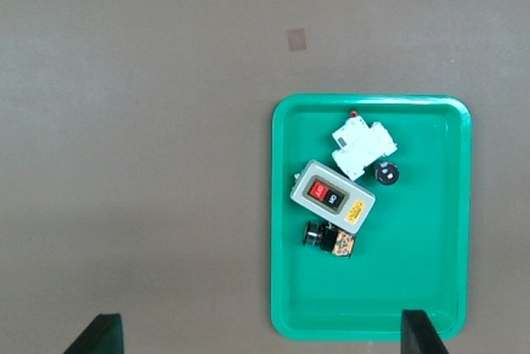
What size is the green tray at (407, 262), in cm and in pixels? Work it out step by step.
Real span ≈ 32.9 cm
Edge pixels: (370, 96), (370, 340)
Span in the image = 340 − 96 = 244 px
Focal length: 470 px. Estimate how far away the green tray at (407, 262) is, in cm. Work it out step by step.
Depth = focal length × real span / span in the image = 470 × 32.9 / 244 = 63.4 cm
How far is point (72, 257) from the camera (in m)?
0.66
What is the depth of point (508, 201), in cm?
65.5
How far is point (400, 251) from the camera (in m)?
0.65
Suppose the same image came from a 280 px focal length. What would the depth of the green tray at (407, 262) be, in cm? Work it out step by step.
Depth = focal length × real span / span in the image = 280 × 32.9 / 244 = 37.8 cm
